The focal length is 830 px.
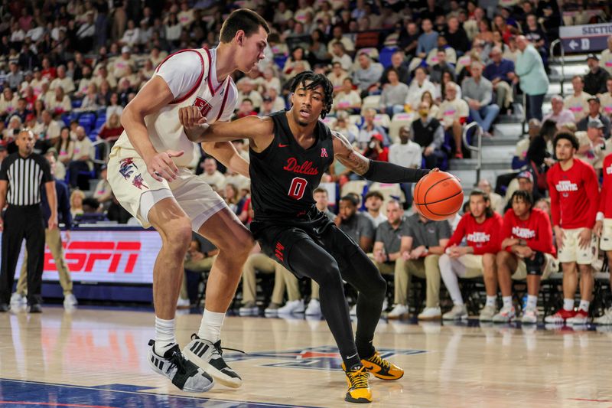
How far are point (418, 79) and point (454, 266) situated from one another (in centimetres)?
505

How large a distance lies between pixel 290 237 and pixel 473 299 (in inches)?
234

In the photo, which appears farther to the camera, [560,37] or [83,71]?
[83,71]

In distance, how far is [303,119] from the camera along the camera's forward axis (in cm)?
460

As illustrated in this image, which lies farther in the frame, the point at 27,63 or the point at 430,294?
the point at 27,63

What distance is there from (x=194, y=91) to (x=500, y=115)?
32.8ft

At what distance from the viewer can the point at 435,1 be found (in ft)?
54.4

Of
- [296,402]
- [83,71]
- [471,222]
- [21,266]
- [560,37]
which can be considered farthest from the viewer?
[83,71]

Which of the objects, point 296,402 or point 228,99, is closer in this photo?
point 296,402

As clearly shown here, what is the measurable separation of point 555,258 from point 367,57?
23.3 ft

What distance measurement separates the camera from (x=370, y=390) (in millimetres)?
4312

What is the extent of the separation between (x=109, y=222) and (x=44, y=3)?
1389 centimetres

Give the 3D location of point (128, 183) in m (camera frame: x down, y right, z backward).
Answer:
(-0.11, -0.98, -4.60)

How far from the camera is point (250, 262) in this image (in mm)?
10594

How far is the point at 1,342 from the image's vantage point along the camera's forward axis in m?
6.59

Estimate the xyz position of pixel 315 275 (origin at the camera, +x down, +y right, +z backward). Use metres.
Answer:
(0.37, 0.05, -4.35)

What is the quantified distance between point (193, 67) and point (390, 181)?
1.35 meters

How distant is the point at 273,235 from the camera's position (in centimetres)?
466

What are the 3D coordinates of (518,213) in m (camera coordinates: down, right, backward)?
(0.10, 2.37, -9.27)

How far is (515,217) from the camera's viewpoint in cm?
934

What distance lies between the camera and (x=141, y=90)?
175 inches

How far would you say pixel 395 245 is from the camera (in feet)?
33.0

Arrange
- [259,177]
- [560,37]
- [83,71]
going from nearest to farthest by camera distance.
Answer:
[259,177]
[560,37]
[83,71]
